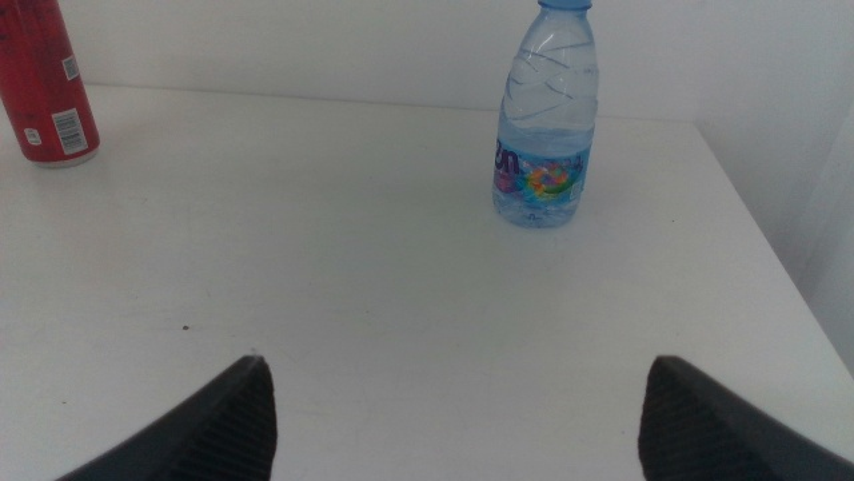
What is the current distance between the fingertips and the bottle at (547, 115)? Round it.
0.30 m

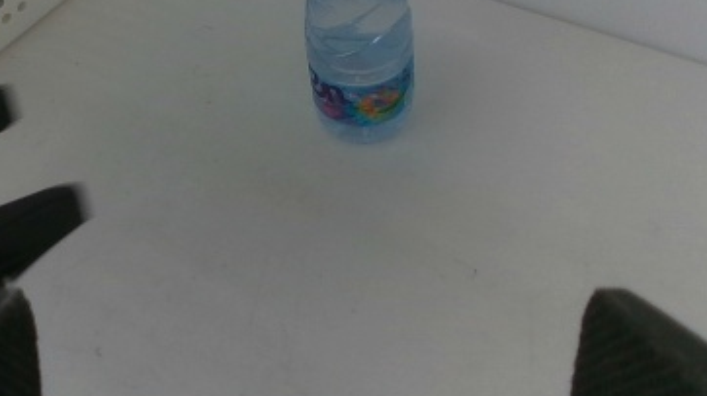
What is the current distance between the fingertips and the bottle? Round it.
0.38 m

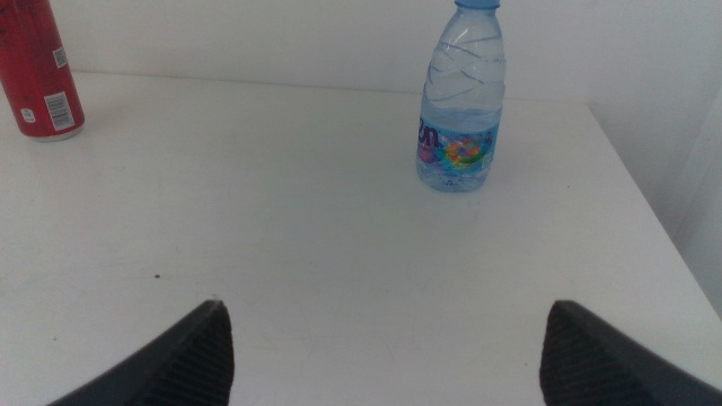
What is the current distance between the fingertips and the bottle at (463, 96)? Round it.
0.30 m

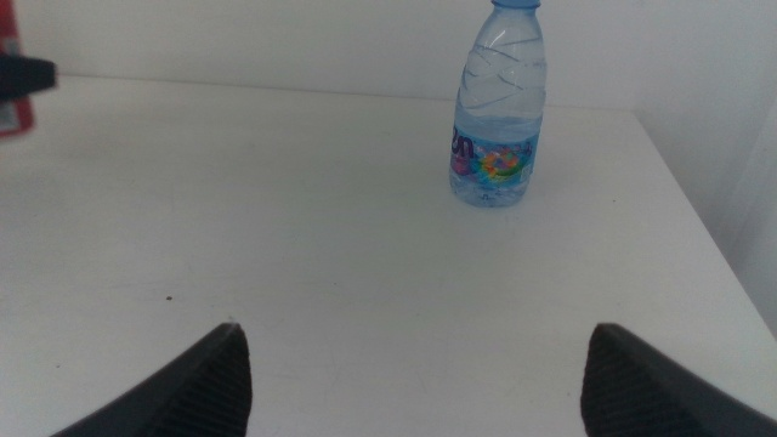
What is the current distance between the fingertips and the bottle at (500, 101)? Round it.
0.30 m

